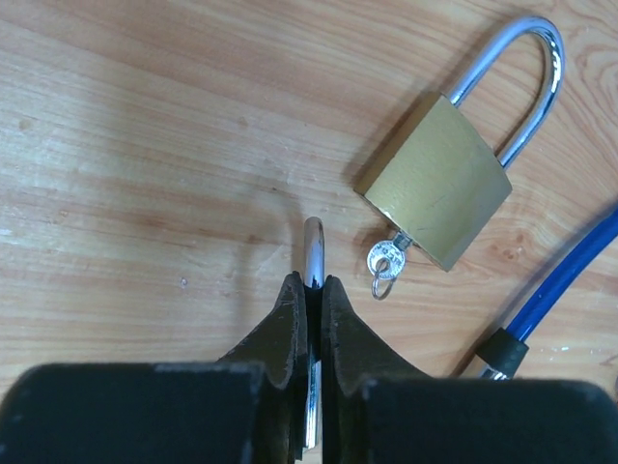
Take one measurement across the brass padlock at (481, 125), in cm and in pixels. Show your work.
True size ~ 12.9 cm
Endpoints: (369, 268), (557, 30)
Size in the image = sqrt((557 - 369)**2 + (268 - 30)**2) = 303 px
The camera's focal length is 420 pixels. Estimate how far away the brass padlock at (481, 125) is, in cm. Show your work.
Depth = focal length * true size / size in the image = 420 * 12.9 / 303 = 17.9 cm
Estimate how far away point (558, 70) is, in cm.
18.7
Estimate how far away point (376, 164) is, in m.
0.16
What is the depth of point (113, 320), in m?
0.15
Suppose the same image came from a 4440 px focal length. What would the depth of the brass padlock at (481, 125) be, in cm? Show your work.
Depth = focal length * true size / size in the image = 4440 * 12.9 / 303 = 189.0 cm
